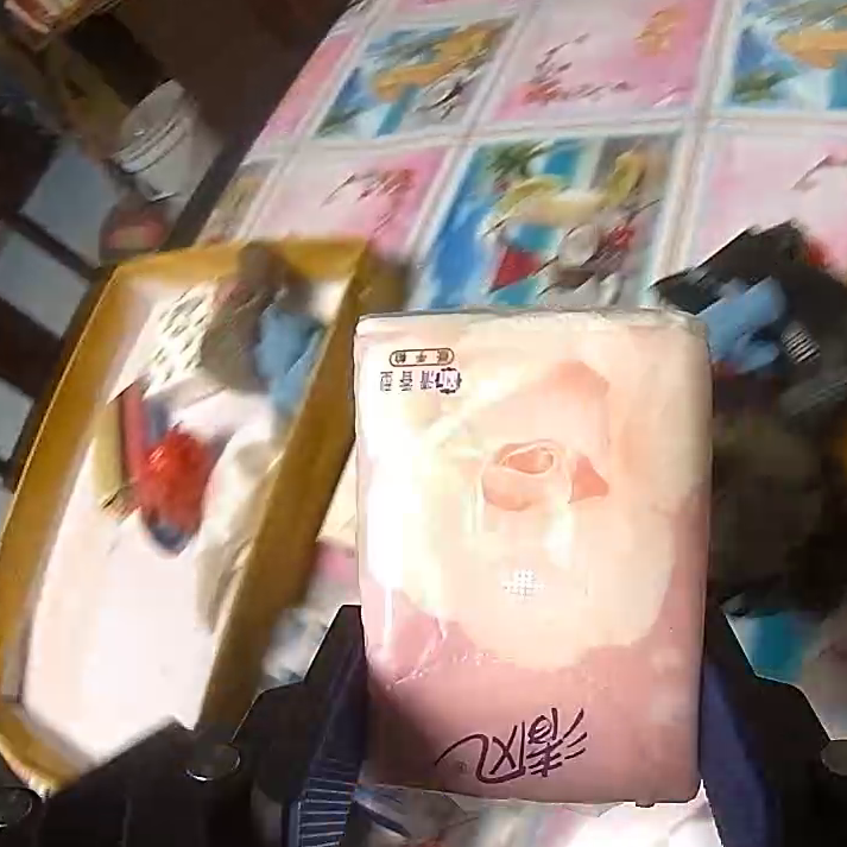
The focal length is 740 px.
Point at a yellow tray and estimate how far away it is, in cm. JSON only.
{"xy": [315, 448], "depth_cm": 37.0}
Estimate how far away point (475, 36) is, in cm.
51.8
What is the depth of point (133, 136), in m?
1.780
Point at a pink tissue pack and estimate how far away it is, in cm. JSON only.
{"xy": [532, 453], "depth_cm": 10.6}
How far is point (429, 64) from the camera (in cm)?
52.3
